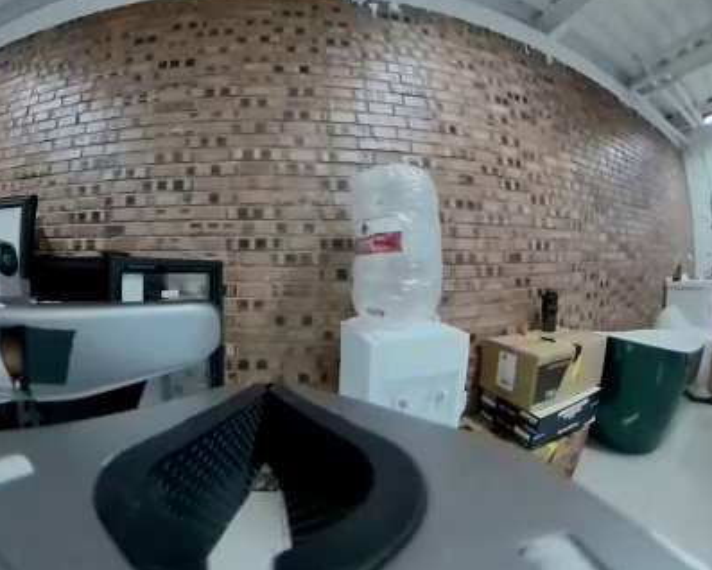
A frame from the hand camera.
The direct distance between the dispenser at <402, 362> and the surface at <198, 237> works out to 0.81 m.
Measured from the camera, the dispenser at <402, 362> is 0.70 m away.
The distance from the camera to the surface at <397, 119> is 1.10 m.
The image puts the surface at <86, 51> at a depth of 0.59 m.
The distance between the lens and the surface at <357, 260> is 0.81 m.
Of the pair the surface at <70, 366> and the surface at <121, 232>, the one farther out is the surface at <121, 232>.
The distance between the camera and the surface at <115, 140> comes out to 0.72 m.
